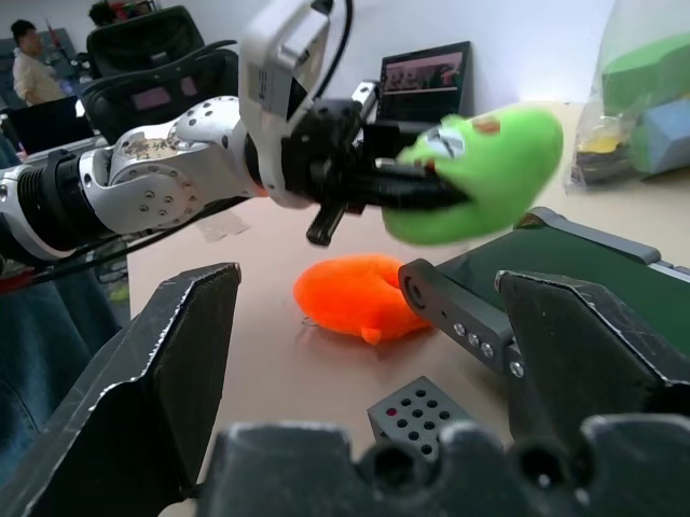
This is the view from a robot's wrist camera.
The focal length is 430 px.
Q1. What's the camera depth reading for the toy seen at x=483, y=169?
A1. 19.7 centimetres

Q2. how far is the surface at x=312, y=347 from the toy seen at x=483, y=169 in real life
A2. 19.2 centimetres

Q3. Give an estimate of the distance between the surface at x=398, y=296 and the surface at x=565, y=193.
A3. 27.7 centimetres

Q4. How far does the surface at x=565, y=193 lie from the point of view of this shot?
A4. 46.4 centimetres

